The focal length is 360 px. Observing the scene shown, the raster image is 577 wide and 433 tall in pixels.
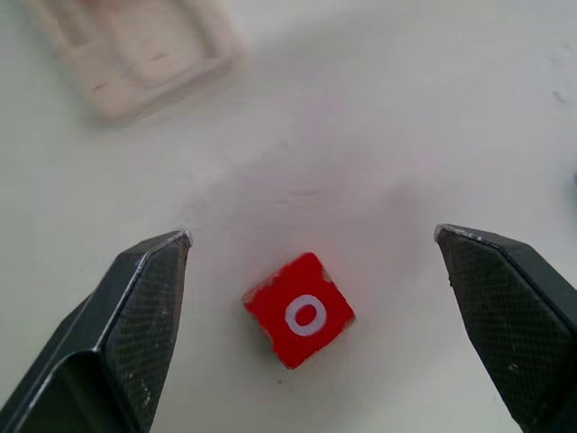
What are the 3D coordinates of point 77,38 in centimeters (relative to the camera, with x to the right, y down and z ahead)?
(-7.6, -6.6, 12.9)

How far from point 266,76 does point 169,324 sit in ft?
0.328

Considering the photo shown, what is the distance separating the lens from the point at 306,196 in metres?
0.133

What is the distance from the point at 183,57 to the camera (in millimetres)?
135

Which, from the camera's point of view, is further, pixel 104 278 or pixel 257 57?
pixel 257 57

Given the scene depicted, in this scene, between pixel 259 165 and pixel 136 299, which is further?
pixel 259 165

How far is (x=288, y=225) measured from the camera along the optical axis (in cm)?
13.0

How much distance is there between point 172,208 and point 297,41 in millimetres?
82

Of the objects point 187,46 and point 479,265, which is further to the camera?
point 187,46

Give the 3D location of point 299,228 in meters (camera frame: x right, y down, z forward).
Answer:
(0.006, 0.005, 0.130)

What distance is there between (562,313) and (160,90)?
0.135m

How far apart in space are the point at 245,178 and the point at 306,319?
2.16 inches

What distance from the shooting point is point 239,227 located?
0.128 metres

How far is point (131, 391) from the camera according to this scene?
0.062 meters

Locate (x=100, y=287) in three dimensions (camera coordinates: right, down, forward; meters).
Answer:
(-0.034, 0.013, 0.066)

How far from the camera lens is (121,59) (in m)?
0.130

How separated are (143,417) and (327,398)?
0.069m

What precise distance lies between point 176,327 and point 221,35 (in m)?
0.110

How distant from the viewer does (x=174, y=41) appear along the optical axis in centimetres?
13.5

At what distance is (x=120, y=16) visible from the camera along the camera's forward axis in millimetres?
132

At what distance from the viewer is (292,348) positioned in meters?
0.114
